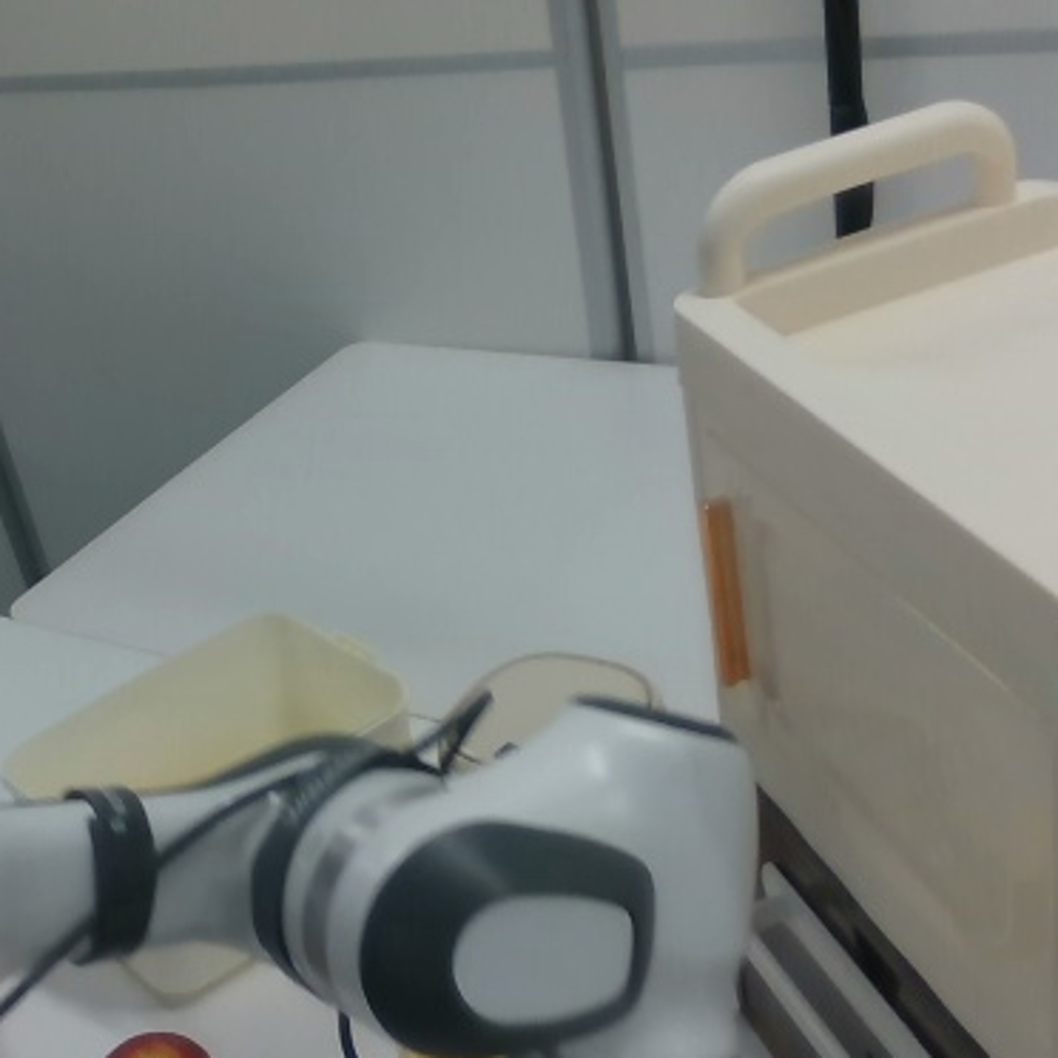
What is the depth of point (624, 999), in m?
0.61
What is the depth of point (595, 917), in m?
0.59
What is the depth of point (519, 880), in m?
0.58
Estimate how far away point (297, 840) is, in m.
0.64
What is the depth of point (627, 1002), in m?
0.61
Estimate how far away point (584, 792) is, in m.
0.61
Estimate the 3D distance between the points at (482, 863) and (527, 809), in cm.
3.3
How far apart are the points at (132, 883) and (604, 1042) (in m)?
0.18
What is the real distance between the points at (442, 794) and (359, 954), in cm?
6.6
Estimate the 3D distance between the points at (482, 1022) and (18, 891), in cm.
16.9
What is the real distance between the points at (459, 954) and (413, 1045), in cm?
4.1
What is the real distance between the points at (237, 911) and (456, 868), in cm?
12.4
